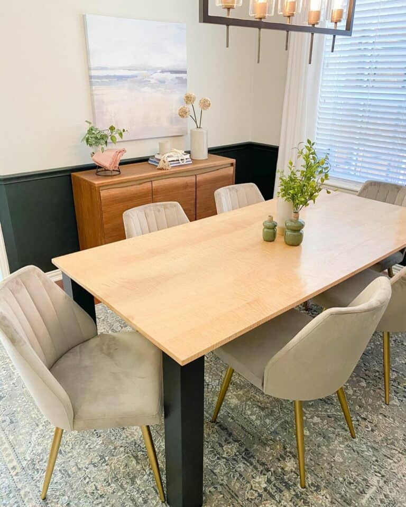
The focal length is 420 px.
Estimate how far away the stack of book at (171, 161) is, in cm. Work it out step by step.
Endpoints: (147, 162), (191, 159)
Actual size: about 36.1 cm
Apparent size = sqrt((191 - 147)^2 + (162 - 159)^2) = 44 px
Distance = focal length * actual size / apparent size = 420 * 36.1 / 44 = 344.6 cm
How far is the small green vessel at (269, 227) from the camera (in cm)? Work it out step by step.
Endpoints: (270, 215), (268, 242)
Actual size: about 13.5 cm
Apparent size = sqrt((270 - 268)^2 + (242 - 215)^2) = 27 px
Distance = focal length * actual size / apparent size = 420 * 13.5 / 27 = 210.0 cm
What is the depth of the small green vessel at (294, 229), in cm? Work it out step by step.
Endpoints: (296, 212), (293, 246)
Actual size: about 16.9 cm
Apparent size = sqrt((296 - 293)^2 + (246 - 212)^2) = 34 px
Distance = focal length * actual size / apparent size = 420 * 16.9 / 34 = 208.8 cm
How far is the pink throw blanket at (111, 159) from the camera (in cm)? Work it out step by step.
Endpoints: (91, 156), (123, 155)
Actual size: about 23.3 cm
Apparent size = sqrt((123 - 91)^2 + (156 - 155)^2) = 32 px
Distance = focal length * actual size / apparent size = 420 * 23.3 / 32 = 305.8 cm
